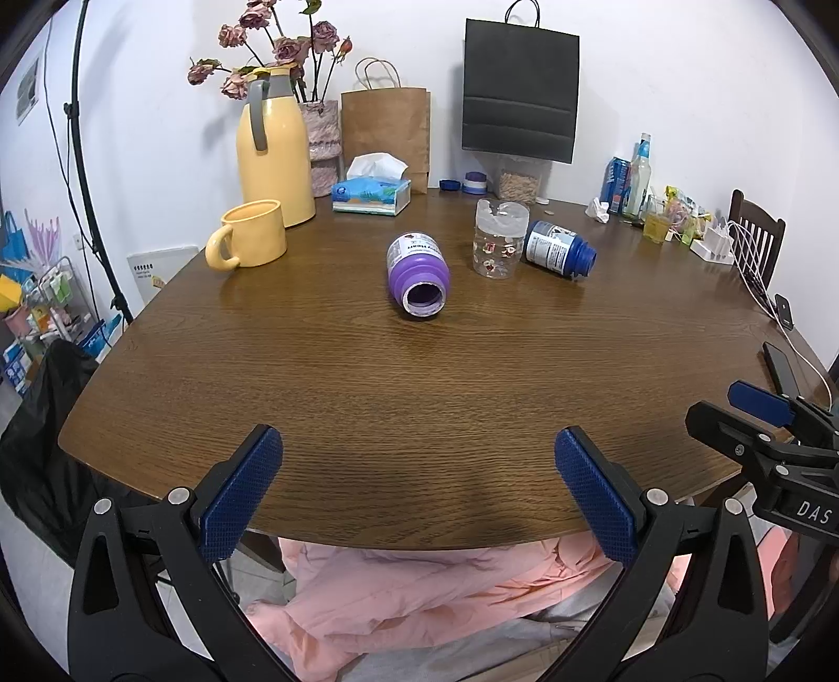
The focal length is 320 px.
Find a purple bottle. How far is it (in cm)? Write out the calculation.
Pixel: (418, 270)
Endpoints: (388, 277), (449, 272)
Size in the image = √((449 − 388)² + (277 − 272)²) = 61 px
Actual size ≈ 6.0 cm
Distance = focal length × actual size ÷ size in the image = 320 × 6.0 ÷ 61 = 31.5 cm
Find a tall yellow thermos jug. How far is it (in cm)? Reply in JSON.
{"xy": [272, 138], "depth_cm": 42.7}
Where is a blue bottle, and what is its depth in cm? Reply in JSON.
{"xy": [551, 247], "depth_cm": 39.5}
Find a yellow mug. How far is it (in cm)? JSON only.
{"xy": [251, 228], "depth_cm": 39.0}
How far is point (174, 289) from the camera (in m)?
0.381
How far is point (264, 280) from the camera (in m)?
0.395
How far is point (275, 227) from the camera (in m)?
0.417
